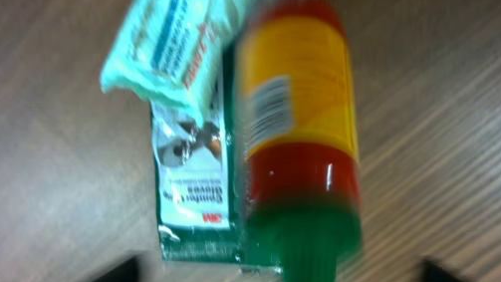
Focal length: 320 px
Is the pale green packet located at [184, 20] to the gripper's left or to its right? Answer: Confirmed: left.
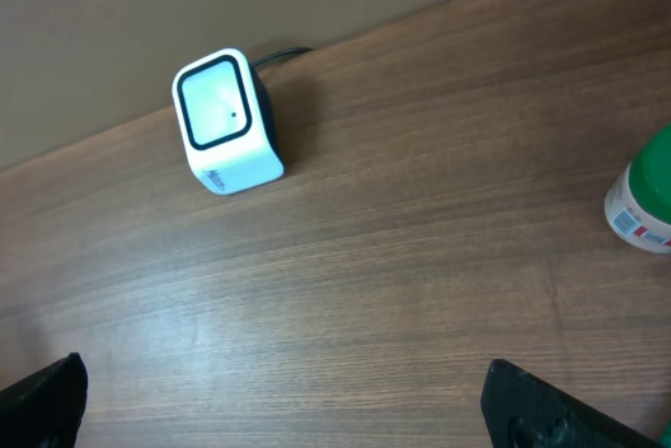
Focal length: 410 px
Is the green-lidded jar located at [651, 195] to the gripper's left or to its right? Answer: Confirmed: right.
